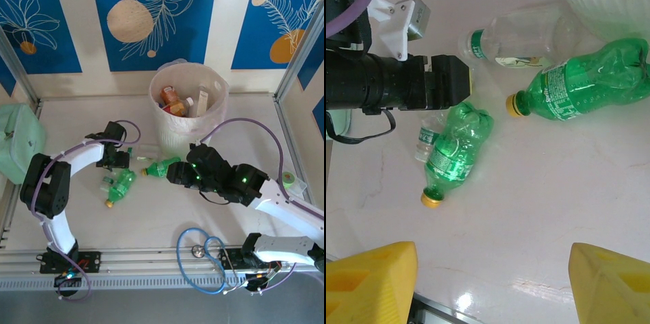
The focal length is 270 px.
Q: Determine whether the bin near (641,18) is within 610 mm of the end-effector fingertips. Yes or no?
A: yes
